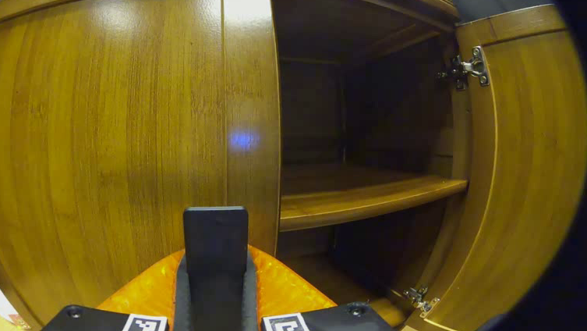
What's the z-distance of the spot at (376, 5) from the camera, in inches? 8 inches
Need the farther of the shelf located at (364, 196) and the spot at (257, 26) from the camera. the shelf located at (364, 196)
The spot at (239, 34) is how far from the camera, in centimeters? 14 centimeters
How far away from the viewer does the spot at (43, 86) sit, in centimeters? 9 centimeters
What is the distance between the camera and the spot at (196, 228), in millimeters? 105 millimeters
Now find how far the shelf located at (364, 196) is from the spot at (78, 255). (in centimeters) 26 centimeters
